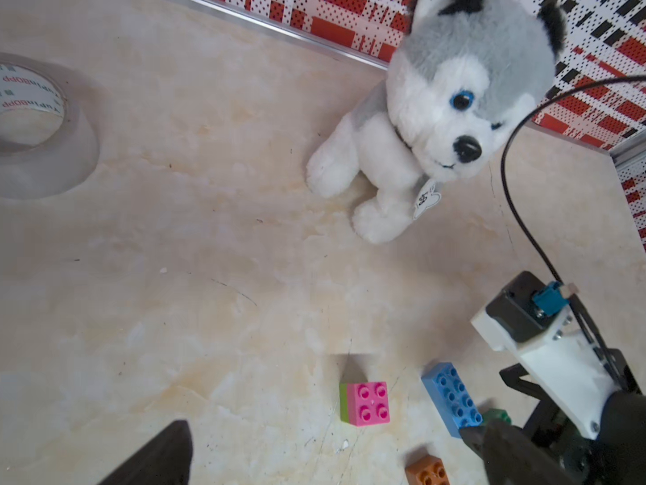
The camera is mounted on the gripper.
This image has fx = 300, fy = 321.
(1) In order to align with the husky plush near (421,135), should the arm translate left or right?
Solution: right
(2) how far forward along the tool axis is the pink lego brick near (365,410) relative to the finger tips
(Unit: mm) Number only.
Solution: 112
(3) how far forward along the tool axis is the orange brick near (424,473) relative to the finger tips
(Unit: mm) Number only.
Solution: 103
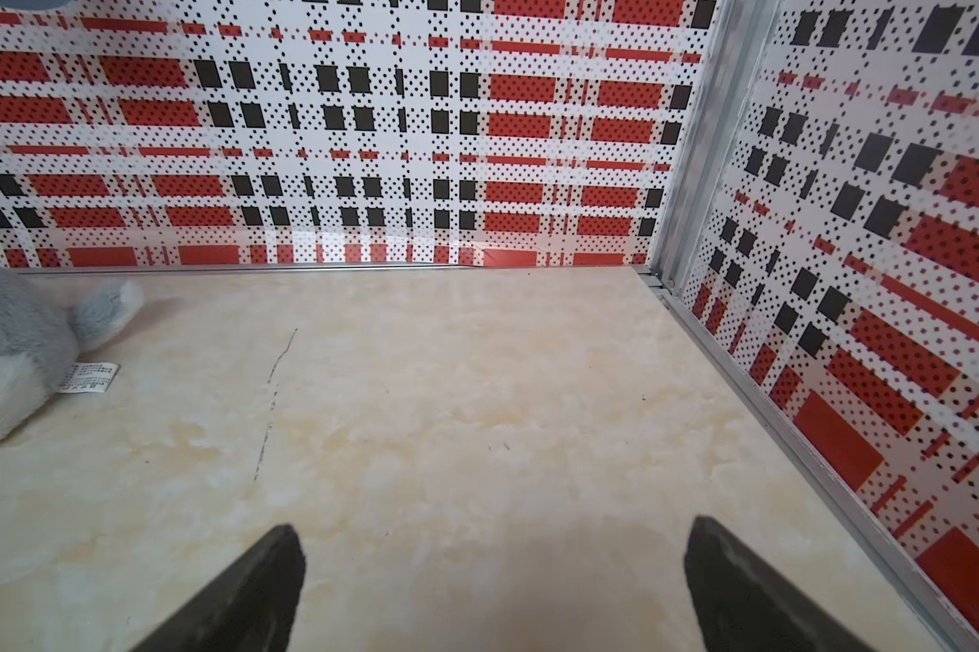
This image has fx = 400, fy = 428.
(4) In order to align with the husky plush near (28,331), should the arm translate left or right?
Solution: left
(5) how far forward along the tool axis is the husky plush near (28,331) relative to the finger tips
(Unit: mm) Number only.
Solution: 165
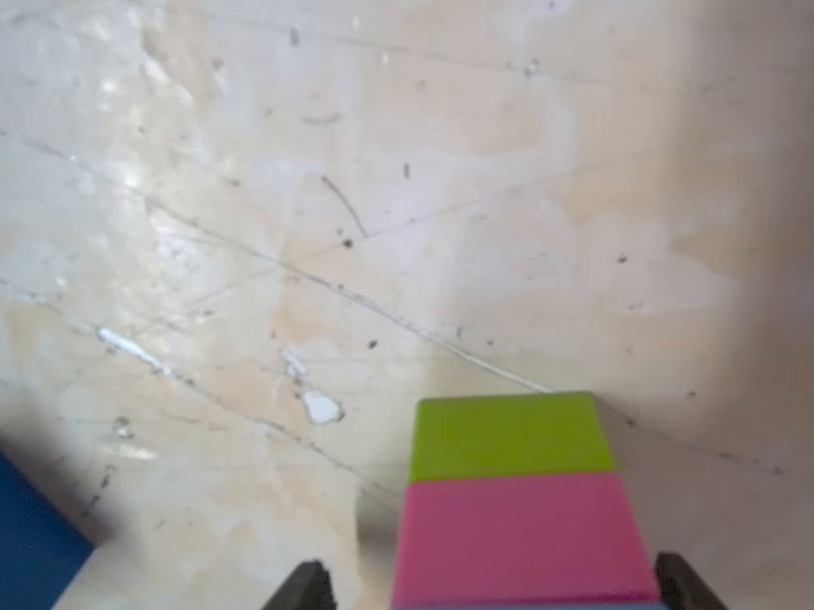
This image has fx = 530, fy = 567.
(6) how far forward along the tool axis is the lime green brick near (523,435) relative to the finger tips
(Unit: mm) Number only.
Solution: 6
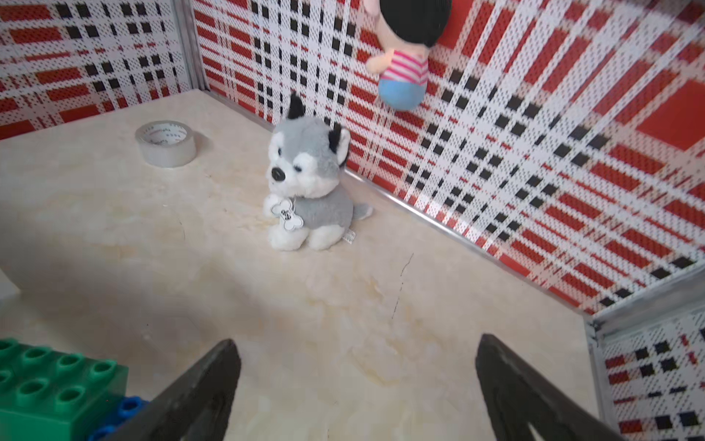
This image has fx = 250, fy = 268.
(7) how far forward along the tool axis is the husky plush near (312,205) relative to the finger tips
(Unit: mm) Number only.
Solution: 295
